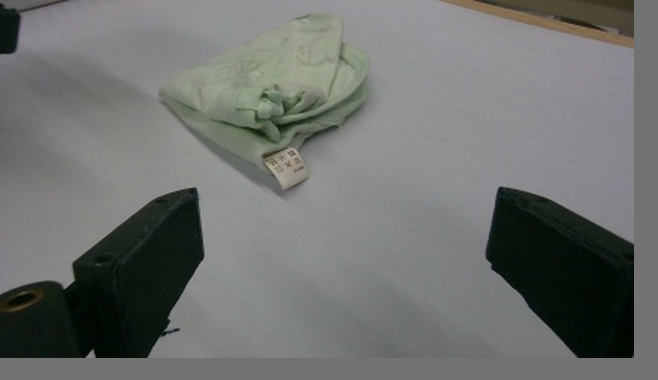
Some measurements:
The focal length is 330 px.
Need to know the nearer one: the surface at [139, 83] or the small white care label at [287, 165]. the small white care label at [287, 165]
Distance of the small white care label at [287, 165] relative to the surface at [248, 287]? 65 millimetres
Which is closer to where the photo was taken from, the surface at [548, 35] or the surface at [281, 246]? the surface at [281, 246]
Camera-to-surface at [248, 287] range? 132 millimetres
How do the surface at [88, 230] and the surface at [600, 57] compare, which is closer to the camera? the surface at [88, 230]
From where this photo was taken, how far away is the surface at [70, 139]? 192 millimetres
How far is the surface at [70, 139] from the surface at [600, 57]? 399 millimetres
